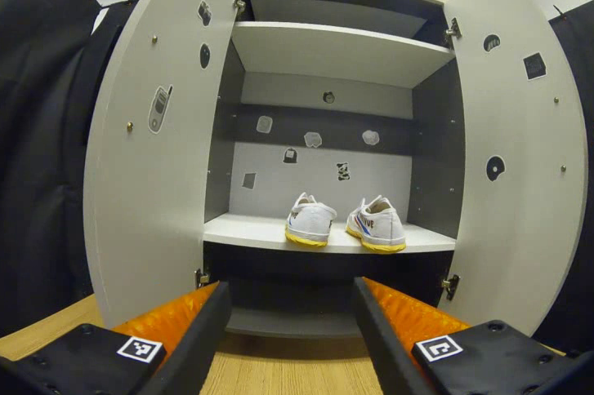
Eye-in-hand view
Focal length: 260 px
Input: Verify: width of the white shoe at x=311, y=215 > 5.4 cm?
Output: yes
